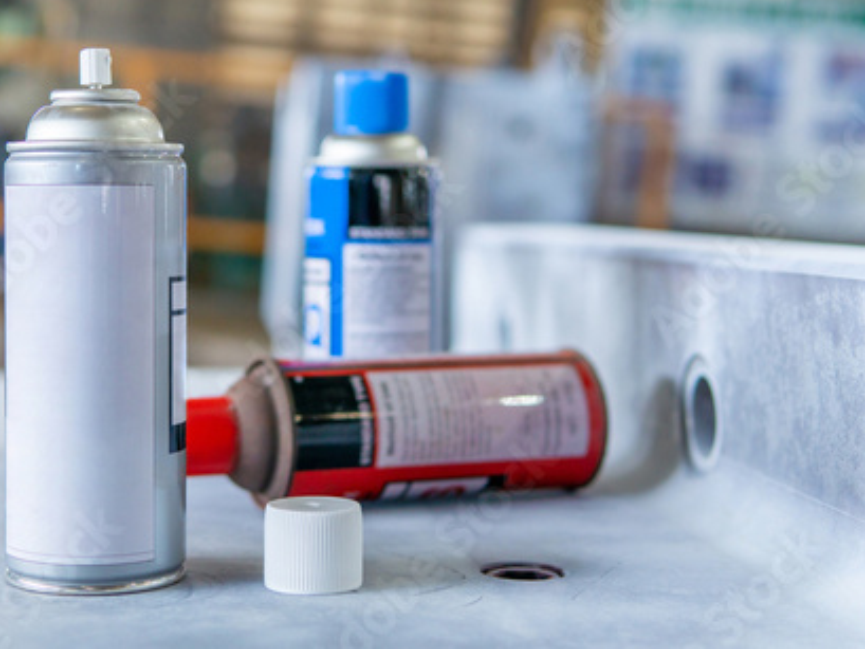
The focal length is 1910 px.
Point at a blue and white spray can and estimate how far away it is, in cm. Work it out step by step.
Pixel: (371, 229)
Edge pixels: (369, 356), (373, 70)
Span in pixels = √((373 − 369)² + (356 − 70)²) = 286 px
Actual span ≈ 13.7 cm
Distance = focal length × actual span ÷ span in pixels = 1910 × 13.7 ÷ 286 = 91.5 cm
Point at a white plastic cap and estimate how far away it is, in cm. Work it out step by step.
Pixel: (314, 546)
Edge pixels: (265, 550), (362, 538)
Span in pixels = √((362 − 265)² + (550 − 538)²) = 98 px
Actual span ≈ 3.6 cm
Distance = focal length × actual span ÷ span in pixels = 1910 × 3.6 ÷ 98 = 70.2 cm
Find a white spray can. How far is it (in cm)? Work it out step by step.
Pixel: (94, 345)
Edge pixels: (94, 49), (94, 590)
Span in pixels = 590 − 49 = 541 px
Actual span ≈ 19.4 cm
Distance = focal length × actual span ÷ span in pixels = 1910 × 19.4 ÷ 541 = 68.5 cm
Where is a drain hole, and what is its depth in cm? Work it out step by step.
Pixel: (523, 571)
Edge pixels: (483, 569), (565, 573)
Span in pixels = √((565 − 483)² + (573 − 569)²) = 82 px
Actual span ≈ 3.2 cm
Distance = focal length × actual span ÷ span in pixels = 1910 × 3.2 ÷ 82 = 74.5 cm
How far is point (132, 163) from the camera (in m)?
0.681
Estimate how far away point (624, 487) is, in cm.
89.1
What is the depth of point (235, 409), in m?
0.804
